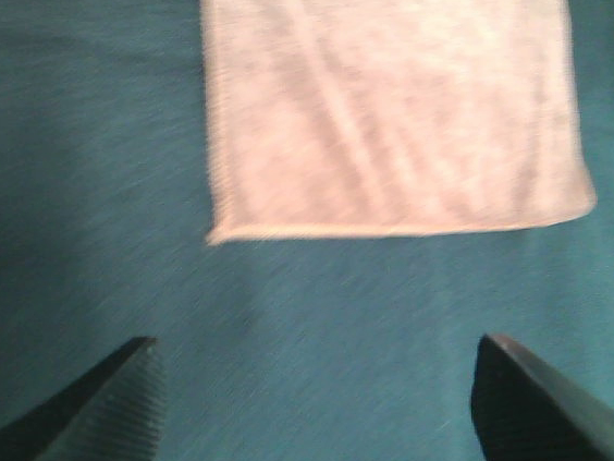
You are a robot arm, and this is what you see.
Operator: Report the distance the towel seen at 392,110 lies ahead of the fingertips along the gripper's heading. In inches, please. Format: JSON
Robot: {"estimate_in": 9.1}
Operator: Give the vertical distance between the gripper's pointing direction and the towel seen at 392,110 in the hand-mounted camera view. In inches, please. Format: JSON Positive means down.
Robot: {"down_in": -1.0}
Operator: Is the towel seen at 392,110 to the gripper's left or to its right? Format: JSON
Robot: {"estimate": "right"}
